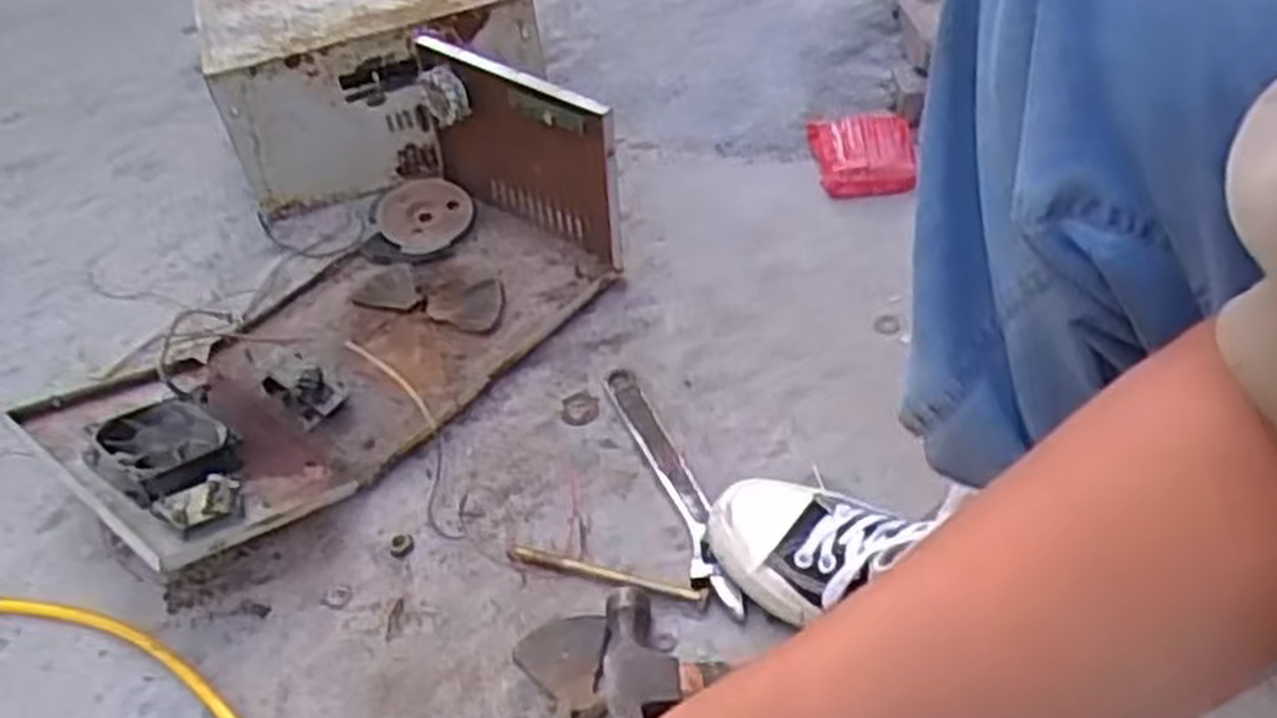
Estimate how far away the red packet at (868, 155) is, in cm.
101.3
